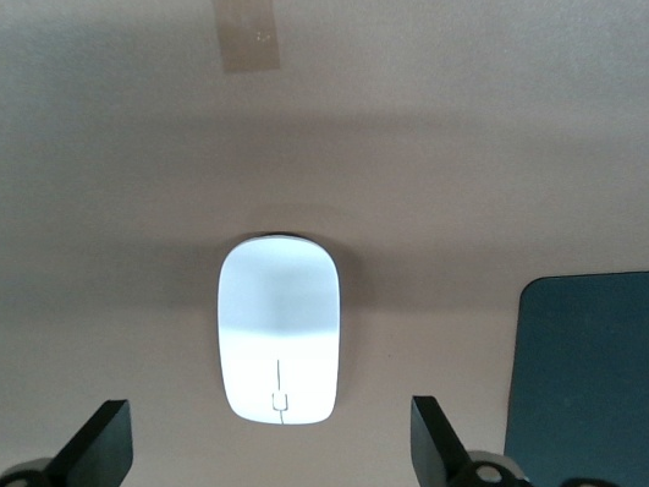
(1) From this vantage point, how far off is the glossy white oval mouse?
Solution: about 23.3 cm
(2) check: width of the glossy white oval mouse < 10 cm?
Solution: yes
